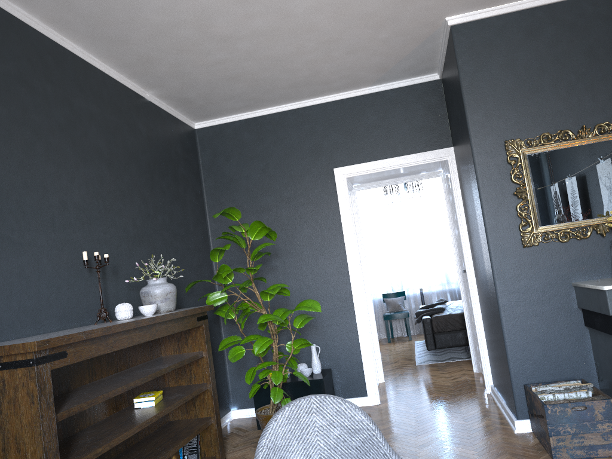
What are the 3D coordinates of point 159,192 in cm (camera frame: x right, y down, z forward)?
(-122, -38, 442)

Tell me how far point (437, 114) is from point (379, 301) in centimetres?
508

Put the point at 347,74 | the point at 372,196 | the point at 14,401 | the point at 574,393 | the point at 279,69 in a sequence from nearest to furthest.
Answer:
the point at 14,401, the point at 574,393, the point at 279,69, the point at 347,74, the point at 372,196

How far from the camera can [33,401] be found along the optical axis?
2.11 metres

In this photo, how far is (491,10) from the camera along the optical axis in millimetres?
3827

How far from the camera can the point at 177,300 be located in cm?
445

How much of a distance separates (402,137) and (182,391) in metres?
3.04

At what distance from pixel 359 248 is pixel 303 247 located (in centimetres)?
101

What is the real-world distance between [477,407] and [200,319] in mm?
2408

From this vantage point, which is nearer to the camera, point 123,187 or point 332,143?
point 123,187

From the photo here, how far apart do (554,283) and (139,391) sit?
116 inches

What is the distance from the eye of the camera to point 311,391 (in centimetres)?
458

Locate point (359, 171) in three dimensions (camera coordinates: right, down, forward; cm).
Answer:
(51, -64, 509)

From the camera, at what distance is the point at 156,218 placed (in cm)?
431

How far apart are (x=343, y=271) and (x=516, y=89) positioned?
223 centimetres

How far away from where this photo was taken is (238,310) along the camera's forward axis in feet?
14.1

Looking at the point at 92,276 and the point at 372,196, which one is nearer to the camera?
the point at 92,276

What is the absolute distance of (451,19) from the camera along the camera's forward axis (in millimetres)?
3878

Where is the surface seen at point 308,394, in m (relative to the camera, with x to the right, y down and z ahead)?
(0.02, 1.35, 4.59)

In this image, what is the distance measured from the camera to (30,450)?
2.10 metres

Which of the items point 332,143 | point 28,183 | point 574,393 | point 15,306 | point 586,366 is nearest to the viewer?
point 15,306

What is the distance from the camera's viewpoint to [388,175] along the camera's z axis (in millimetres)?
5697

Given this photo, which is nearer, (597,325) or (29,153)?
(29,153)
